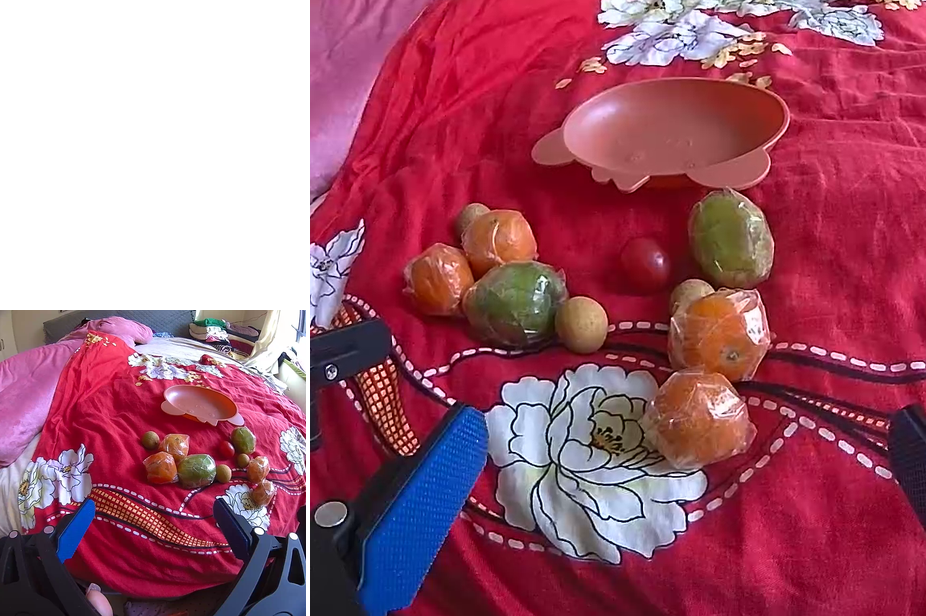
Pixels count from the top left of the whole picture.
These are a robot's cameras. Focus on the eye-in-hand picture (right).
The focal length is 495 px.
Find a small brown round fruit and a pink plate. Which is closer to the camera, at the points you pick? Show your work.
Small brown round fruit: pixel (584, 323), depth ≈ 22.7 cm
Pink plate: pixel (670, 128), depth ≈ 35.1 cm
Compare the depths: 22.7 < 35.1
Closer: small brown round fruit
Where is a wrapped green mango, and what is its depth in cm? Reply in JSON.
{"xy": [730, 239], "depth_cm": 23.4}
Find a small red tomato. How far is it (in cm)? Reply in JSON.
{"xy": [646, 263], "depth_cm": 24.7}
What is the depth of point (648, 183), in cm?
28.2
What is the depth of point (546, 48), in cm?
51.5
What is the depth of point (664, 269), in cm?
24.7
